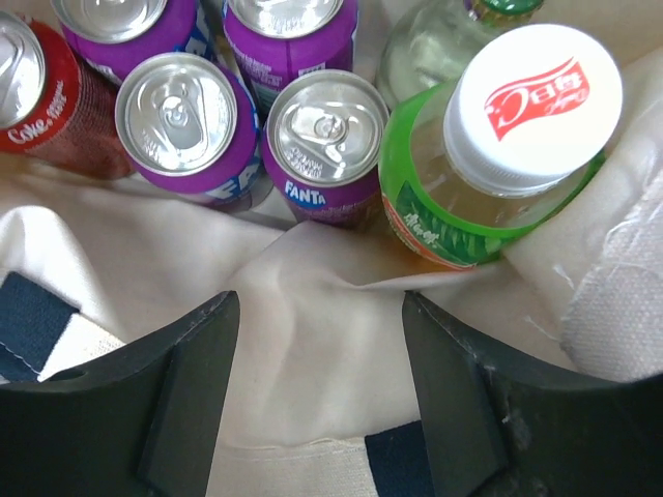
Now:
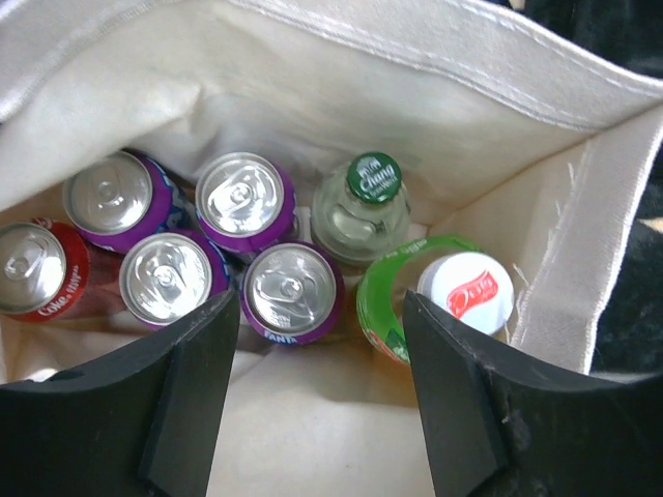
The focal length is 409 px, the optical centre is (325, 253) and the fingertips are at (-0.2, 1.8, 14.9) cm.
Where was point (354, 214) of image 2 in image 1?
[461, 37]
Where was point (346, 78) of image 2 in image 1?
out of view
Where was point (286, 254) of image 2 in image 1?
[330, 84]
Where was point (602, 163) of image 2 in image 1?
out of view
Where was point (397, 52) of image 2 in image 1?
out of view
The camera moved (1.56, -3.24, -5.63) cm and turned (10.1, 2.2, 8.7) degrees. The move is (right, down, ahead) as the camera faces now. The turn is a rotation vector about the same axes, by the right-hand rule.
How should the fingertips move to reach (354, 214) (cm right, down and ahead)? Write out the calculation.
In image 1: (461, 37)
Lens distortion: small
Corrected for the turn = (461, 37) rotated by (-10.1, -2.2, -8.7) degrees = (408, 109)
Parallax in y = 109 − 214 = -105 px
Pixels from centre = 109 − 253 = -144 px
Depth = (focal length × move down − pixels from centre × move ahead) ÷ parallax = (409 × (-3.24) − (-144) × (-5.63)) ÷ (-105) = (-1325.16 − 810.72) ÷ (-105) = -2135.88 ÷ (-105) = 20.3 cm
Right of the camera = (x − centre x) × depth ÷ focal length = (354 − 325) × 20.3 ÷ 409 = 1.4 cm
Down from the camera = (y − centre y) × depth ÷ focal length = (214 − 253) × 20.3 ÷ 409 = -1.9 cm
From the fingertips = (right, down, depth) − fingertips = (1.4, -1.9, 20.3) − (-0.2, 1.8, 14.9) = (1.6, -3.7, 5.4) cm
Is that point where the fingertips would close? no
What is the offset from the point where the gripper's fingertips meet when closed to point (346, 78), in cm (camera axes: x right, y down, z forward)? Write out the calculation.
In image 1: out of view, so can't triangulate
Estimated depth ≈ 17.6 cm
Right of the camera = (x − centre x) × depth ÷ focal length = (346 − 325) × 17.6 ÷ 409 = 0.9 cm
Down from the camera = (y − centre y) × depth ÷ focal length = (78 − 253) × 17.6 ÷ 409 = -7.5 cm
From the fingertips = (right, down, depth) − fingertips = (0.9, -7.5, 17.6) − (-0.2, 1.8, 14.9) = (1.1, -9.3, 2.7) cm
Is that point where the fingertips would close? no
